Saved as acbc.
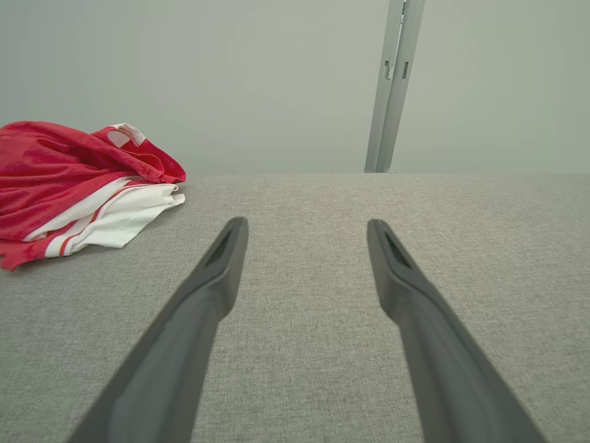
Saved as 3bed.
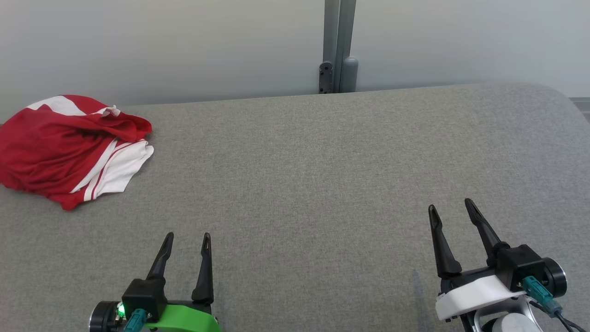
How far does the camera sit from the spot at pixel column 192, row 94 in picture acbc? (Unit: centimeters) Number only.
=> 63.5
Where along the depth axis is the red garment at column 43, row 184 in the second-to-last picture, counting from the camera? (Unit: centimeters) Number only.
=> 27.4
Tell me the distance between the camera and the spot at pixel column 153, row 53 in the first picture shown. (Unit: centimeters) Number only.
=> 58.4
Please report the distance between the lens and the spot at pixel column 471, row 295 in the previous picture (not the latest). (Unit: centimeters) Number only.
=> 24.6
